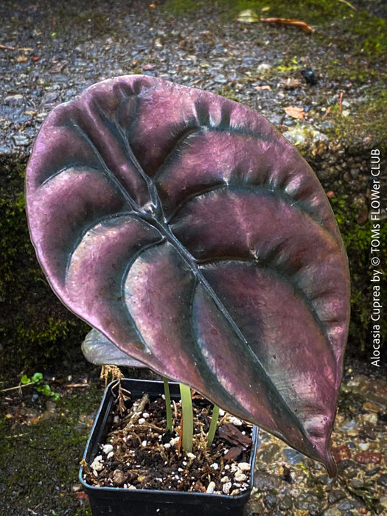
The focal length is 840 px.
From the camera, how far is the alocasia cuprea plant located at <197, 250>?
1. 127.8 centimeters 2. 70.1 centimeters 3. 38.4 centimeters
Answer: 3
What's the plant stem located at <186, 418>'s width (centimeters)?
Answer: 0.6 centimeters
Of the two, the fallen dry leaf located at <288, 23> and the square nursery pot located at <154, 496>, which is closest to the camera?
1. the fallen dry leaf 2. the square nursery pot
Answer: 2
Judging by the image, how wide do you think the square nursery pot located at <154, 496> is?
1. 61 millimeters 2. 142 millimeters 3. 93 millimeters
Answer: 3
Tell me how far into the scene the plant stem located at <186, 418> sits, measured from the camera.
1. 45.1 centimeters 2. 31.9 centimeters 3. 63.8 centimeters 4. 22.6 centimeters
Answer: 1
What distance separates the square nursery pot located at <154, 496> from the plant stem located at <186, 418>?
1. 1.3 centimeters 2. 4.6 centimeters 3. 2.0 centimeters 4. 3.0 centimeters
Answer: 2
